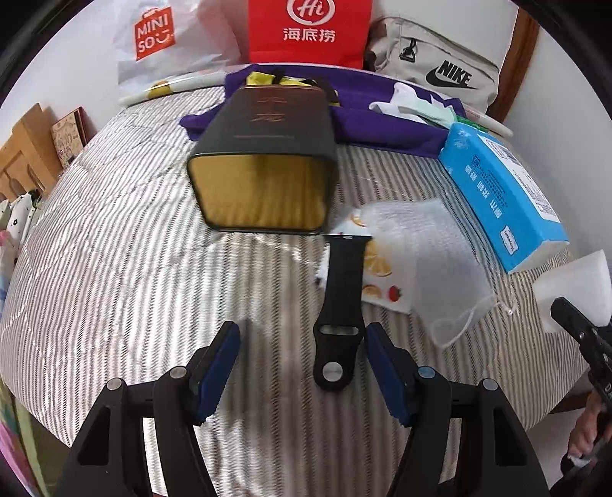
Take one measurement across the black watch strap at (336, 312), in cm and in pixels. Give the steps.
Physical size ~ 2.3 cm
Edge pixels: (320, 311), (362, 314)
Size in pixels = sqrt((362 - 320)**2 + (314 - 311)**2) = 42 px
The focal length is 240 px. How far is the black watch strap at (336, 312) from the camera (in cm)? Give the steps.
Depth = focal length * physical size / size in pixels = 240 * 2.3 / 42 = 13.1 cm
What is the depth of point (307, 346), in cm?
12.1
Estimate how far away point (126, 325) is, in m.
0.115
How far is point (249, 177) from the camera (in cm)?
11.2
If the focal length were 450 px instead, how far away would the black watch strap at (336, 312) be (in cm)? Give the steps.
Depth = focal length * physical size / size in pixels = 450 * 2.3 / 42 = 24.6 cm
